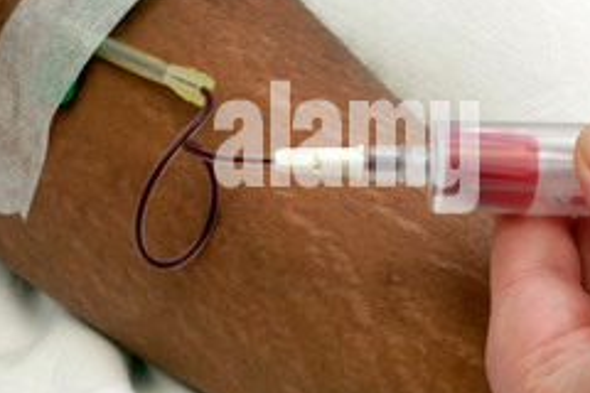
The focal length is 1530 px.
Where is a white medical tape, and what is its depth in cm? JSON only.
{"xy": [67, 42], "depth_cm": 42.6}
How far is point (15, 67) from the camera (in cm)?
42.9
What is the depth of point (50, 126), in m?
0.431
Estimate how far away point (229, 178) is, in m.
0.422
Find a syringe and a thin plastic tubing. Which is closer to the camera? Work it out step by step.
Syringe: pixel (529, 168), depth ≈ 38.0 cm
Thin plastic tubing: pixel (212, 187), depth ≈ 42.1 cm
Comparison: 38.0 < 42.1
Closer: syringe
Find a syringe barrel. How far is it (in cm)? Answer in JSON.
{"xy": [515, 165], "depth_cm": 37.9}
